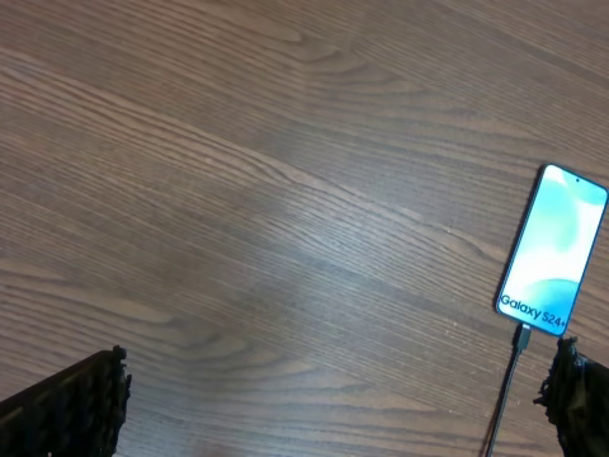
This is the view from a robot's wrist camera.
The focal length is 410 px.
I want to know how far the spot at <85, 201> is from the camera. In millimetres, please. Approximately 362 millimetres.
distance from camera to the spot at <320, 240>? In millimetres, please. 376 millimetres, roughly.
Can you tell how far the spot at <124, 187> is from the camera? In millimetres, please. 365 millimetres or so.
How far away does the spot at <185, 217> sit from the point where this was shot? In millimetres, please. 367 millimetres or so.
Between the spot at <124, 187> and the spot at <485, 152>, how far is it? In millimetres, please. I get 337 millimetres.
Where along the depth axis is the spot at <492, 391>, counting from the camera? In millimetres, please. Somewhere near 380 millimetres.
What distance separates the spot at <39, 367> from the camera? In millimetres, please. Maybe 349 millimetres.
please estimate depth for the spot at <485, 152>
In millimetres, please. 396 millimetres, roughly.
